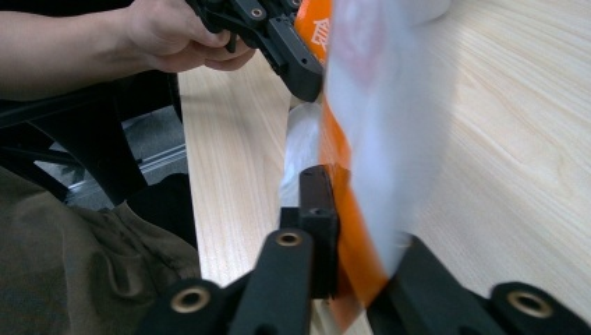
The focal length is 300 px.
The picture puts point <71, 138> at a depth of 0.403 m.
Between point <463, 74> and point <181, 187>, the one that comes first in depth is point <463, 74>.
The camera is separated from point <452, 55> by 0.287 m.
